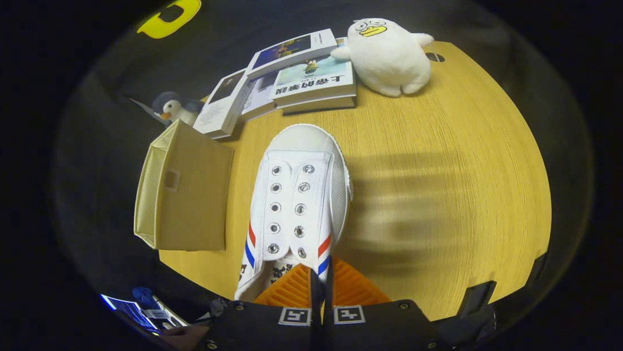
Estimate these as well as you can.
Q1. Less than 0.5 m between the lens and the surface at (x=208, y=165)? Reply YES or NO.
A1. YES.

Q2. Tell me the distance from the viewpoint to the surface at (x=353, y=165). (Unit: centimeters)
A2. About 29.6 cm.

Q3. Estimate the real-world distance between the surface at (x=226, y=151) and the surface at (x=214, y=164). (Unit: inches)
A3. About 2.2 in.

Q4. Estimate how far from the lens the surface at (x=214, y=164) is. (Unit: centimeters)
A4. About 36.9 cm.

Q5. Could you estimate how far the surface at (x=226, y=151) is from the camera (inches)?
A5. About 16.1 in.

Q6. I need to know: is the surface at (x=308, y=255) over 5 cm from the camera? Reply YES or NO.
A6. YES.

